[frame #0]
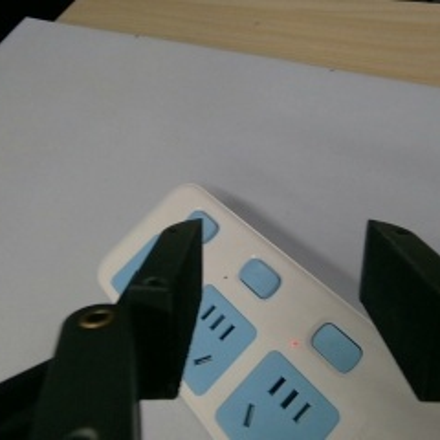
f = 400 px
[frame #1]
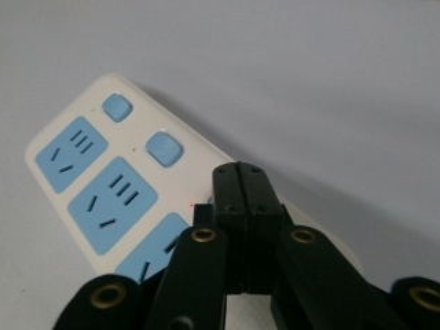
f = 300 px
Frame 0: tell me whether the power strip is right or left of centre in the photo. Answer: right
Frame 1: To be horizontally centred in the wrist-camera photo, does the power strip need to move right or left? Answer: right
